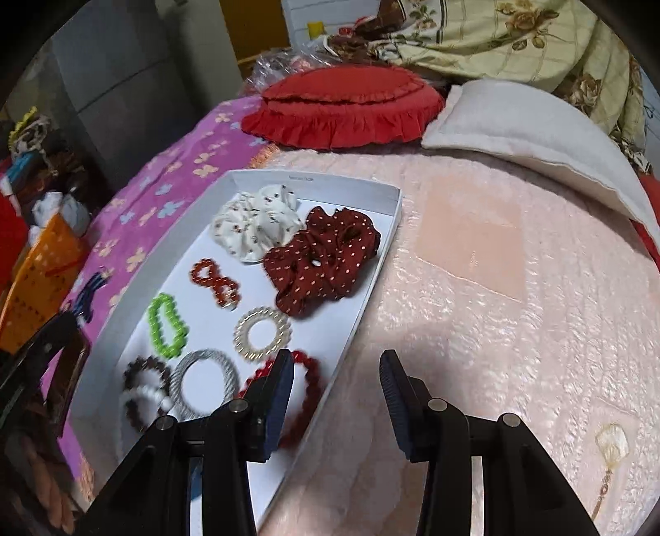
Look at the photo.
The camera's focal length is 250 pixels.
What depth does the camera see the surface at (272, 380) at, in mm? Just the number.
94
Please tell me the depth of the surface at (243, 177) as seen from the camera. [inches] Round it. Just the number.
10
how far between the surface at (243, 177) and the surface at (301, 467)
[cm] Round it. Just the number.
29
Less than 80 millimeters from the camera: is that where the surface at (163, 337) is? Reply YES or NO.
NO
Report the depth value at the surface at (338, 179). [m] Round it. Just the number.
0.22
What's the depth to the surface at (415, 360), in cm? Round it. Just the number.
16
